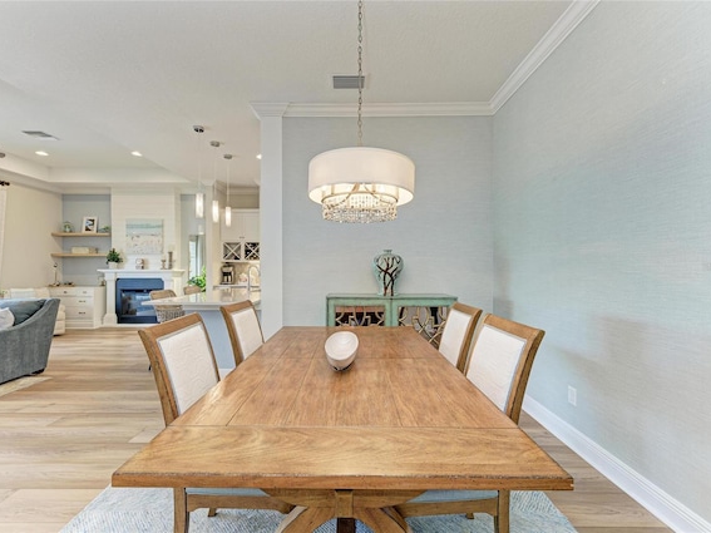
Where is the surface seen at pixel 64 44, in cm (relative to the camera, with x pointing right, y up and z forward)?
(-203, 155, 246)

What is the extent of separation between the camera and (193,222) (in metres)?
7.13

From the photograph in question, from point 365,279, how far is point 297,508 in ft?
8.42

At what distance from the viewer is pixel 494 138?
11.6 feet

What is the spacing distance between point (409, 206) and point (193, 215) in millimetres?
5137

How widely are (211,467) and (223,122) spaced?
12.6ft

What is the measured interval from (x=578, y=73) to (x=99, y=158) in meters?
6.64

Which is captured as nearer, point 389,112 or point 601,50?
point 601,50

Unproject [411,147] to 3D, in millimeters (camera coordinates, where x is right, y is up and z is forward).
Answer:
(557, 1182, 3592)

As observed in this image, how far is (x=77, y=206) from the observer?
23.0 feet

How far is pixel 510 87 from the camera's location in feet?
10.2

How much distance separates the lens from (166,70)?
282cm

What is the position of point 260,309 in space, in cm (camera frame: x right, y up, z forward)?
(-95, -42, 357)

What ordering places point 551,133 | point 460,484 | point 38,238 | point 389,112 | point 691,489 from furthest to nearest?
1. point 38,238
2. point 389,112
3. point 551,133
4. point 691,489
5. point 460,484

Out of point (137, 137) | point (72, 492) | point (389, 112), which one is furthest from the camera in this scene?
point (137, 137)

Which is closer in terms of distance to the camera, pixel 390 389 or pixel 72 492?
pixel 390 389

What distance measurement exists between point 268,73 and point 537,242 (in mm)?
2500

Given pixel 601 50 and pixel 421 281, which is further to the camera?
pixel 421 281

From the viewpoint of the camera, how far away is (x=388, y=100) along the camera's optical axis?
3400 millimetres

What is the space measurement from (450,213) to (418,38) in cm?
162

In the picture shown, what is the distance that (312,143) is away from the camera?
11.7ft

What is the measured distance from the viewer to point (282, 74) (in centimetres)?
292

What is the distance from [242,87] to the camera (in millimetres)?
3113
